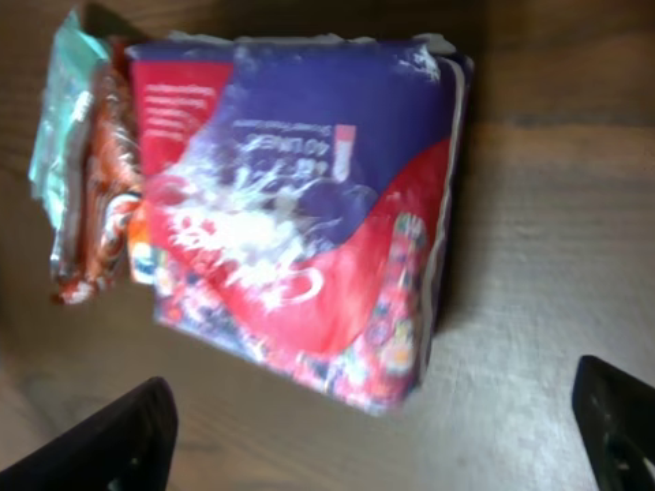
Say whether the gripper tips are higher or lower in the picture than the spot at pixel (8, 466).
In the picture, the gripper tips appear higher than the spot at pixel (8, 466).

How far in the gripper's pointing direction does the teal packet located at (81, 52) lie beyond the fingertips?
18.7 cm forward.

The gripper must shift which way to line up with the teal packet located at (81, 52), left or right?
I'm going with left.

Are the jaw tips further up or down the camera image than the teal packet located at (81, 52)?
In the camera image, the jaw tips appear further down.

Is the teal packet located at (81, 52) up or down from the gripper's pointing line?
It's up.

